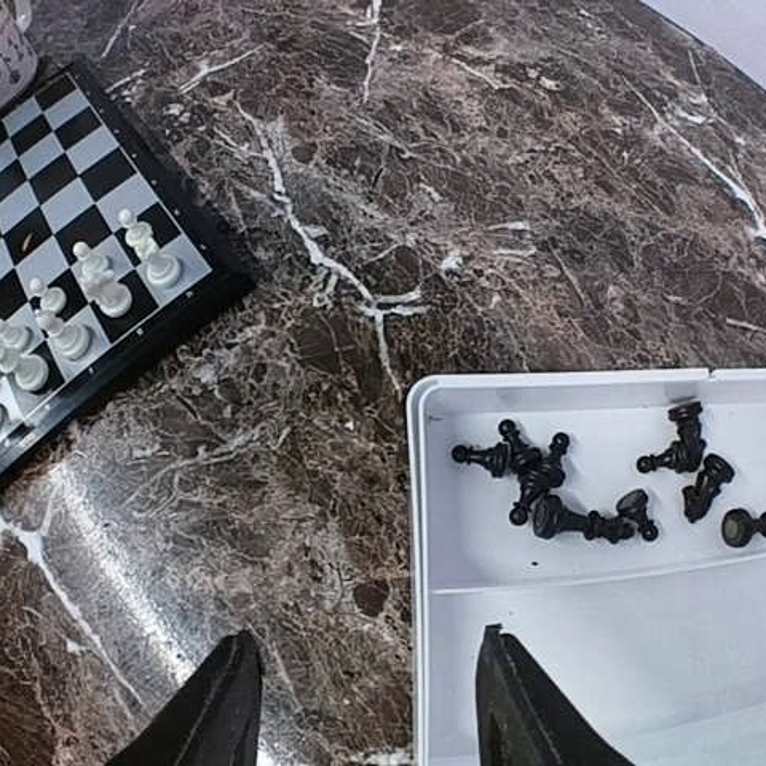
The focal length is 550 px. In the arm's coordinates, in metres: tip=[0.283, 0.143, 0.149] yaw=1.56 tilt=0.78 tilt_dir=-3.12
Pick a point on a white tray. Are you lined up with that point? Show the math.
White tray: pixel (702, 653)
Spot straight below the gripper: (381, 608)
Error right in the picture ≈ 0.151 m
Error up in the picture ≈ -0.035 m
Picture right, in the arm's axes = (cos(yaw), sin(yaw)) = (cos(1.56), sin(1.56)) = (0.011, 1.000)
Picture up, in the arm's axes = (-sin(yaw), cos(yaw)) = (-1.000, 0.011)
Move = error right * picture right + error up * picture up = 0.151 * (0.011, 1.000) + (-0.035) * (-1.000, 0.011) = (0.037, 0.151) m
Target = tip + move = (0.283, 0.143) + (0.037, 0.151) = (0.320, 0.294) m
Length of the move = sqrt(0.037^2 + 0.151^2) = 0.155 m
Lined up (within 0.02 m)? 0.155 >= 0.02, so no
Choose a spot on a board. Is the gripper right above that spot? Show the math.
Board: pixel (42, 184)
Spot straight below the gripper: (381, 608)
Error right in the picture ≈ -0.217 m
Error up in the picture ≈ 0.240 m
Picture right, in the arm's axes = (cos(yaw), sin(yaw)) = (cos(1.56), sin(1.56)) = (0.011, 1.000)
Picture up, in the arm's axes = (-sin(yaw), cos(yaw)) = (-1.000, 0.011)
Move = error right * picture right + error up * picture up = -0.217 * (0.011, 1.000) + 0.240 * (-1.000, 0.011) = (-0.242, -0.214) m
Target = tip + move = (0.283, 0.143) + (-0.242, -0.214) = (0.041, -0.071) m
Length of the move = sqrt((-0.242)^2 + (-0.214)^2) = 0.323 m
Lined up (within 0.02 m)? 0.323 >= 0.02, so no
